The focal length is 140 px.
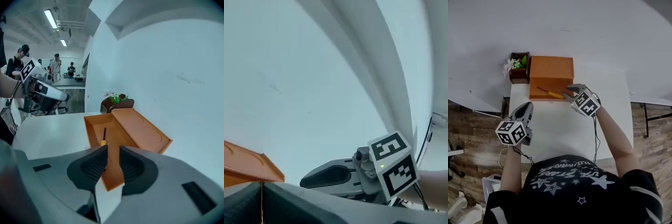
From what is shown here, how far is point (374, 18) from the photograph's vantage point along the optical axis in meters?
0.634

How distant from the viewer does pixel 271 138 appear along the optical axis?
0.467 m

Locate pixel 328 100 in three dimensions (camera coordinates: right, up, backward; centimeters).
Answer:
(-3.0, 5.3, -67.3)

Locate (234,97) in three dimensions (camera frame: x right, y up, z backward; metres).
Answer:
(-0.276, 0.045, -0.333)

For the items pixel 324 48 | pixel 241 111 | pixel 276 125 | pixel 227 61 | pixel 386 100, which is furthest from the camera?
pixel 386 100

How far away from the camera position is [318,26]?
549 mm

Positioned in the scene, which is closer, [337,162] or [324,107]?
[337,162]

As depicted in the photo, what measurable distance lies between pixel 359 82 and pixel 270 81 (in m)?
0.561

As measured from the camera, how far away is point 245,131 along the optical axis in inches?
14.92

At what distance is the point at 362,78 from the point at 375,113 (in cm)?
35.4

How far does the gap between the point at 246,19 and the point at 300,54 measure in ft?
0.738

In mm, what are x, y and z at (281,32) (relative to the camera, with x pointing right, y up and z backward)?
(-156, 266, -419)

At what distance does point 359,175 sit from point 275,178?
227mm

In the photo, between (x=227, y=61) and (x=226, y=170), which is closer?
(x=226, y=170)

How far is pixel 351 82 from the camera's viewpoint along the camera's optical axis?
801 millimetres

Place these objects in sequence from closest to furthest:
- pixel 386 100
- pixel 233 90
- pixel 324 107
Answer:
pixel 233 90 < pixel 324 107 < pixel 386 100

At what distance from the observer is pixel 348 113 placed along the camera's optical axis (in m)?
0.834

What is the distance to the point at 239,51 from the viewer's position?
12.56 inches

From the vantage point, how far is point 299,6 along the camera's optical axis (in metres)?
0.460

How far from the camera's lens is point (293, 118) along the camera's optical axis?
529 mm

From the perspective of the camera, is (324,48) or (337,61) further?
(337,61)

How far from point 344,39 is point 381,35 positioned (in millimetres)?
187

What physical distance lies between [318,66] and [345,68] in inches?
7.41
